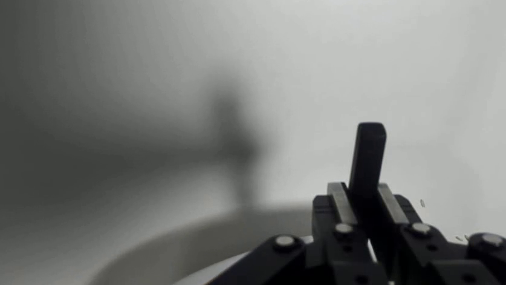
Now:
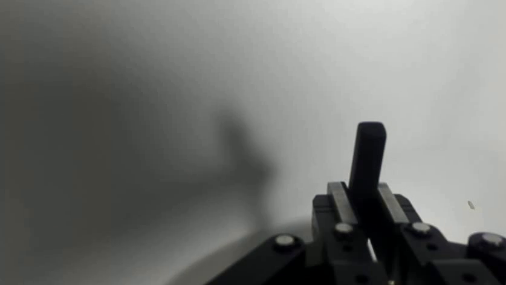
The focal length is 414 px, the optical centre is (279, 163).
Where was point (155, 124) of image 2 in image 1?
[141, 89]
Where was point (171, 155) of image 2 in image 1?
[155, 125]
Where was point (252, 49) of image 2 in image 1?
[255, 21]
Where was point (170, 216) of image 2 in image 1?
[147, 187]
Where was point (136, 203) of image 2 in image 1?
[111, 172]
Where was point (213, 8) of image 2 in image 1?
out of view
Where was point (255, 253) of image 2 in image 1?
on the gripper
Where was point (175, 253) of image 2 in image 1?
[147, 225]
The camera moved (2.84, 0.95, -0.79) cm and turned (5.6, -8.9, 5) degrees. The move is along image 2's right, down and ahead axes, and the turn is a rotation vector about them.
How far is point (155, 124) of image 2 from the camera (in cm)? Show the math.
In image 1: (141, 89)
Lens distortion: small
With the camera's turn undone = (141, 89) rotated by (-5.6, 8.9, -5) degrees = (207, 141)
Parallax in x = 207 − 155 = 52 px
Pixels from centre = 207 − 279 = -72 px
Depth = (focal length × move right − pixels from centre × move ahead) / parallax = (414 × 2.84 − (-72) × (-0.79)) / 52 = (1175.76 − 56.88) / 52 = 1118.88 / 52 = 21.5 cm
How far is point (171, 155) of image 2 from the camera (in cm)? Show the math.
In image 1: (155, 125)
Lens distortion: small
With the camera's turn undone = (155, 125) rotated by (-5.6, 8.9, -5) degrees = (222, 174)
Parallax in x = 222 − 171 = 51 px
Pixels from centre = 222 − 279 = -57 px
Depth = (focal length × move right − pixels from centre × move ahead) / parallax = (414 × 2.84 − (-57) × (-0.79)) / 51 = (1175.76 − 45.03) / 51 = 1130.73 / 51 = 22.2 cm
